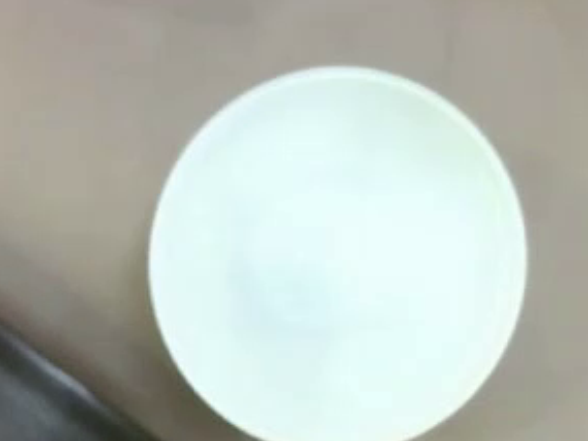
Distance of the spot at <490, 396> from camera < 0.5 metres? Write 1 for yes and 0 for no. 1
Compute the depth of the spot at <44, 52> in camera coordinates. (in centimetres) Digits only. 25.0
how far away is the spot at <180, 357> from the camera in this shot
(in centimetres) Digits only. 20.8
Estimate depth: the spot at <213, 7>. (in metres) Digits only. 0.259
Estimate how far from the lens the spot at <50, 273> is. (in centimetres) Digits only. 25.0
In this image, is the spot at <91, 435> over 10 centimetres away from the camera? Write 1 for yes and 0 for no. 1
